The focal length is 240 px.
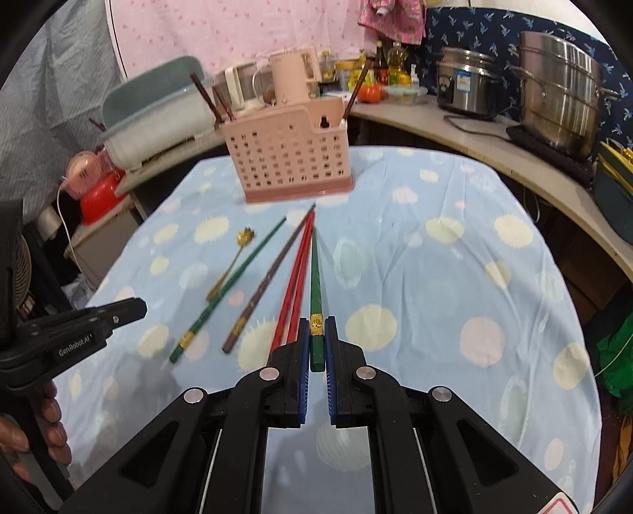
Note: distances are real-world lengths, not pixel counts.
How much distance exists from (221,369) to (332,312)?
11.8cm

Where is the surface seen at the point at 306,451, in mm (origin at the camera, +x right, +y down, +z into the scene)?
(-9, 137, 143)

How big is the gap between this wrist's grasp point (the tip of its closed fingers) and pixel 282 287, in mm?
136

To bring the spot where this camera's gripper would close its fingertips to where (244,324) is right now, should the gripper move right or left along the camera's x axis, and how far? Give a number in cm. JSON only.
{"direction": "left", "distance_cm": 7.5}

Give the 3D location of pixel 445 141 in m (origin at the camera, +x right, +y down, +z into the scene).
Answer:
(0.297, -0.291, 0.464)

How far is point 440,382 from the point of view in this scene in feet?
0.537

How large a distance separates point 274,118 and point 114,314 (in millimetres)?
297

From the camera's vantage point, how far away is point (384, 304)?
22.5 centimetres

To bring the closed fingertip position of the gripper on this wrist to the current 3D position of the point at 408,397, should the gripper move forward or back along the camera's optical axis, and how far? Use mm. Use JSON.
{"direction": "back", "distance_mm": 62}

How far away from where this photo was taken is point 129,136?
0.493 m

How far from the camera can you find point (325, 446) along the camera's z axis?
14.5 cm

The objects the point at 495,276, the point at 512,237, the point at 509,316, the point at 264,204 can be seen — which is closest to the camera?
the point at 509,316

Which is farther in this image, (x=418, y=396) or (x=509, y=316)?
(x=509, y=316)

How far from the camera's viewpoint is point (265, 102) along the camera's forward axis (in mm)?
856

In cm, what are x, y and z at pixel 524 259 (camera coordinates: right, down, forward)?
(24.9, -0.8, 21.8)

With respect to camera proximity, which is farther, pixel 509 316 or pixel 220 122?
pixel 220 122

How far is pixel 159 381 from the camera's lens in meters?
0.190

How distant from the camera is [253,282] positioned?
270 millimetres

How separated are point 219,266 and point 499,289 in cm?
32.8

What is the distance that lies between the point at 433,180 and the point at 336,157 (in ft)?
0.545

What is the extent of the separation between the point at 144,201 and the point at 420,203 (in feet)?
2.490

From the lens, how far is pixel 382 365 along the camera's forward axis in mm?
186

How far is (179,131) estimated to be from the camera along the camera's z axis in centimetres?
58.5

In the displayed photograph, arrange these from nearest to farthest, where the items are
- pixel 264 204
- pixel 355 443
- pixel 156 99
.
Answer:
pixel 355 443 < pixel 264 204 < pixel 156 99

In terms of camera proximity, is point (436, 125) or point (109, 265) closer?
point (436, 125)

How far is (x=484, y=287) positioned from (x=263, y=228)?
28.7cm

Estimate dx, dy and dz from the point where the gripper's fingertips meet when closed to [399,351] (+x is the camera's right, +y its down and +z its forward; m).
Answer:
(0.068, 0.036, 0.062)
